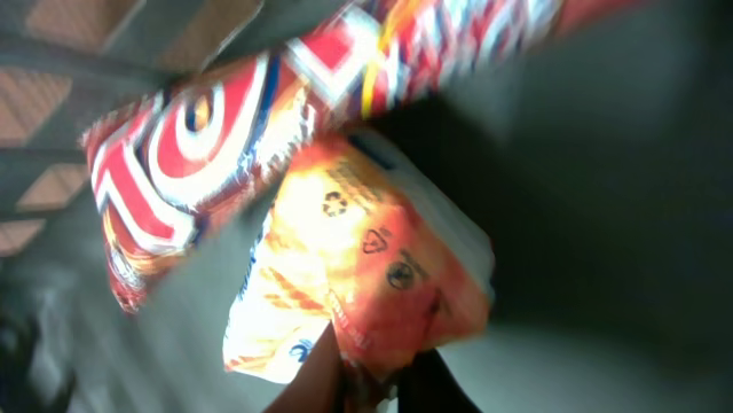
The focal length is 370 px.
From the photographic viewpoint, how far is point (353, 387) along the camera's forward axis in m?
0.072

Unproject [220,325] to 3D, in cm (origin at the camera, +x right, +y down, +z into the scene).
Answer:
(-5.5, 4.4, 13.8)

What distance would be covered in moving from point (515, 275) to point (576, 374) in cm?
3.3

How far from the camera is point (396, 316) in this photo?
72mm

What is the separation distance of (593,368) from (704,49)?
8.6 cm

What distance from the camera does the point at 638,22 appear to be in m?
0.089

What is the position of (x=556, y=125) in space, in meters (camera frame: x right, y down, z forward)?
(0.050, -0.022, 0.099)

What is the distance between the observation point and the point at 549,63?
0.097 m

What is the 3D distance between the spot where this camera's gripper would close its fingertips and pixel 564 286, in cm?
5.7

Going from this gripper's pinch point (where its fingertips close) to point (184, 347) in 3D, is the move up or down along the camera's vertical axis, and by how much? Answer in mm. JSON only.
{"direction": "down", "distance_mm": 22}

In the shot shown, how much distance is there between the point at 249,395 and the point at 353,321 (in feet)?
0.313

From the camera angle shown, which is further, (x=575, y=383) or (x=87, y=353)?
(x=87, y=353)

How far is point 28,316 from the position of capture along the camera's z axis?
0.550ft

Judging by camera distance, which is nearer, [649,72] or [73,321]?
[649,72]

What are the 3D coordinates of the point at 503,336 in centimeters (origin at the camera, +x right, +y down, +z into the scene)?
(4.1, 3.9, 11.2)

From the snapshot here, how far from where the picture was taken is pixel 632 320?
9.9cm

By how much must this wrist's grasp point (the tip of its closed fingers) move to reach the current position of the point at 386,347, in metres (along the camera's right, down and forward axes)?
(0.004, -0.007, -0.024)

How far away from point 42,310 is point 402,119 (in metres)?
0.182

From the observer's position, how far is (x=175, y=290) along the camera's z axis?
0.466 feet

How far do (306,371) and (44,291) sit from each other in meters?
0.164

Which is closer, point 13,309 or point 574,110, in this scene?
point 574,110

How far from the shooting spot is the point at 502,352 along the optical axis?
0.112 metres

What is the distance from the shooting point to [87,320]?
16.3cm

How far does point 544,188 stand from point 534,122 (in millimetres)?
18

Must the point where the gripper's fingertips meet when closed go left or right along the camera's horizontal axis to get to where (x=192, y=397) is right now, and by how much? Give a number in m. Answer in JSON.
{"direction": "left", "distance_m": 0.071}
